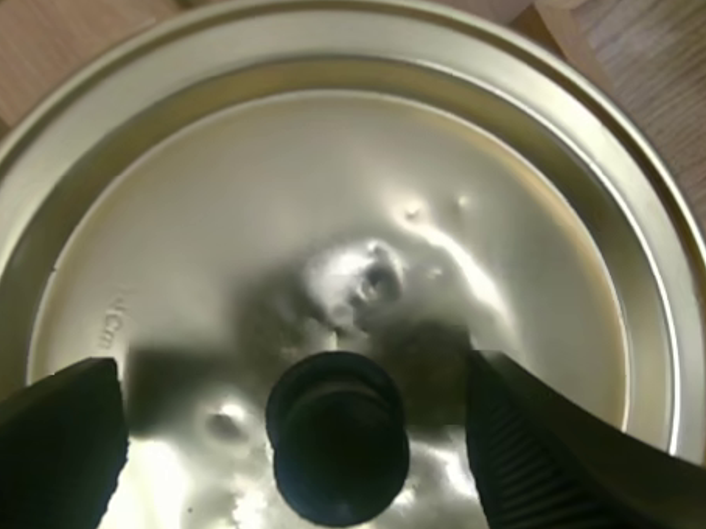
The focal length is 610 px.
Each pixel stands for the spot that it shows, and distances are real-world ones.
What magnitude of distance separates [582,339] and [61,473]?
10.6 centimetres

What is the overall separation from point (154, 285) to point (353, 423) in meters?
0.055

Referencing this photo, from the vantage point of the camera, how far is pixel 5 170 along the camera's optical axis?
119mm

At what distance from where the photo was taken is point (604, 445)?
77 millimetres

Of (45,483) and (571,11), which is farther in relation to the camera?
(571,11)

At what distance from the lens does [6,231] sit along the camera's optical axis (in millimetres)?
122

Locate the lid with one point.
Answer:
(321,220)

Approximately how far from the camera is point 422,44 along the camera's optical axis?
122mm

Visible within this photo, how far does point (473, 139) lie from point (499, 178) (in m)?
0.010

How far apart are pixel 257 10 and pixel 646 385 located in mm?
117

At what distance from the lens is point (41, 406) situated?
3.66 inches

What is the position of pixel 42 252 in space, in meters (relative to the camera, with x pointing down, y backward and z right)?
(-0.002, -0.126, -0.065)

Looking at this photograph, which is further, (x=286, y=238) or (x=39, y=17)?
(x=39, y=17)

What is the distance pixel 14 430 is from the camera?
0.086m

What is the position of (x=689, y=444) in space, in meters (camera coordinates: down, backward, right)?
(0.040, -0.134, 0.076)

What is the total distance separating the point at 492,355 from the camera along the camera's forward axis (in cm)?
11.8

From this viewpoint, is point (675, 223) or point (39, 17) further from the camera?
point (39, 17)

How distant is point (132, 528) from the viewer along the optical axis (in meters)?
0.132
